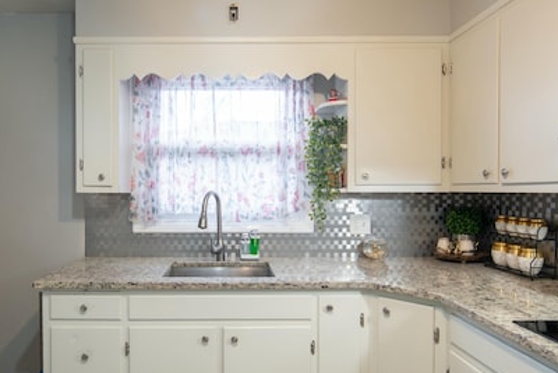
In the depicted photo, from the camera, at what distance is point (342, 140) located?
2509 mm

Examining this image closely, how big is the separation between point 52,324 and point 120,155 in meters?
0.96

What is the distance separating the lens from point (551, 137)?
1.73 m

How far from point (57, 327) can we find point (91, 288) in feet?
0.82

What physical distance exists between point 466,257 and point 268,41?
5.32 ft

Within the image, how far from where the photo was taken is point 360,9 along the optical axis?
2.43 meters

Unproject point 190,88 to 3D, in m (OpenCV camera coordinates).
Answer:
(-0.56, -0.60, 2.53)

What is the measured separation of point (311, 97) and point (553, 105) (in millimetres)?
1239

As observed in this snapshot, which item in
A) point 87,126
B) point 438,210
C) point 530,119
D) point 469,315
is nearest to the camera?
point 469,315

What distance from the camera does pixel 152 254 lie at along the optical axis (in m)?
2.47

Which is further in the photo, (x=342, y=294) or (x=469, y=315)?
(x=342, y=294)

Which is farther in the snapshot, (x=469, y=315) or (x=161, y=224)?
(x=161, y=224)

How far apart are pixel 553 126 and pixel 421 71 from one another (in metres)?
0.86

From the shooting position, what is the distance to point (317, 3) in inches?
93.8

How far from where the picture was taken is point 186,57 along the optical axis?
2266mm

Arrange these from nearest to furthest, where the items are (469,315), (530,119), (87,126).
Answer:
1. (469,315)
2. (530,119)
3. (87,126)

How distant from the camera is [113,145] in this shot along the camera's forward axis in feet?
7.21

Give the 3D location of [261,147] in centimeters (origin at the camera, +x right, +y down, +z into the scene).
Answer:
(-12, -24, 258)

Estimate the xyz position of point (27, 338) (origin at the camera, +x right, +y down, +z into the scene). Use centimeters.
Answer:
(-159, 96, 237)

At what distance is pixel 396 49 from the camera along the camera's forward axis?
2.43 meters

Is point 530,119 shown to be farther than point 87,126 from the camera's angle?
No

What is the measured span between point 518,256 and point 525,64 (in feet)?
2.79

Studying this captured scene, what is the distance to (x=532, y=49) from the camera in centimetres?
183
